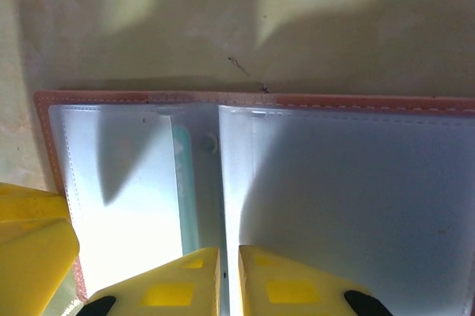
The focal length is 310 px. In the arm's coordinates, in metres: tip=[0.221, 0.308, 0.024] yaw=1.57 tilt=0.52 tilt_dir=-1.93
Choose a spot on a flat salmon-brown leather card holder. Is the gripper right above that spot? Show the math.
Flat salmon-brown leather card holder: pixel (340, 203)
Going straight down, the gripper lands at: (240, 247)
Offset right in the picture ≈ 0.029 m
Offset up in the picture ≈ 0.020 m
Picture right, in the arm's axes = (cos(yaw), sin(yaw)) = (cos(1.57), sin(1.57)) = (0.001, 1.000)
Picture up, in the arm's axes = (-sin(yaw), cos(yaw)) = (-1.000, 0.001)
Move = offset right · picture right + offset up · picture up = 0.029 · (0.001, 1.000) + 0.020 · (-1.000, 0.001) = (-0.020, 0.029) m
Target = tip + move = (0.221, 0.308) + (-0.020, 0.029) = (0.201, 0.337) m
Length of the move = √((-0.020)² + 0.029²) = 0.035 m
Lined up (within 0.02 m)? 0.035 ≥ 0.02, so no
